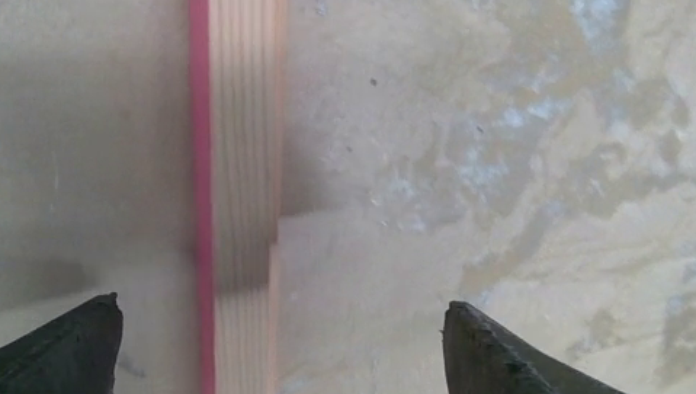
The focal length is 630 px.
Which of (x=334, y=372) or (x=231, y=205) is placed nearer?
(x=231, y=205)

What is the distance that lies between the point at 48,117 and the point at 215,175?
0.134ft

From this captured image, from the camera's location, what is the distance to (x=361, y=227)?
183 millimetres

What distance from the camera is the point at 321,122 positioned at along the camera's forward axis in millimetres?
163

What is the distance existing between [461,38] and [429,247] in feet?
0.212

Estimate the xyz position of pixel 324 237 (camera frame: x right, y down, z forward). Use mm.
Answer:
(-7, 12, 179)

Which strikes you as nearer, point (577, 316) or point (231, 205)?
point (231, 205)

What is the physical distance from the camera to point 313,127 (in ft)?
0.534

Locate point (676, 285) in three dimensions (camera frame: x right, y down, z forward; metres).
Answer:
(0.136, 0.037, 0.263)

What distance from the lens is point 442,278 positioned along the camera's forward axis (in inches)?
8.06

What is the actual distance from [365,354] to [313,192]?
64 mm

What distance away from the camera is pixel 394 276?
196 mm

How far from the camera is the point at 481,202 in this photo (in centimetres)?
19.9

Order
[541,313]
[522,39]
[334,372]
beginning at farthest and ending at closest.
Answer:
[541,313] → [334,372] → [522,39]

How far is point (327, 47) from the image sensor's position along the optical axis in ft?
0.511

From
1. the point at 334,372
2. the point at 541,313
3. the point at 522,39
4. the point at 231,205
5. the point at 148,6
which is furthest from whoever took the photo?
the point at 541,313

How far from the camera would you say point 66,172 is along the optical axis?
0.140 meters

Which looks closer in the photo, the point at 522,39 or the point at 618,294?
the point at 522,39

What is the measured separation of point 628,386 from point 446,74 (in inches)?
7.32

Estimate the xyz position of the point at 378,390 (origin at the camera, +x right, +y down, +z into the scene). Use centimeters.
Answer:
(1.0, 6.7, 21.4)

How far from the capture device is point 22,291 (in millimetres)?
147

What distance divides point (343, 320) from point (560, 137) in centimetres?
9.0
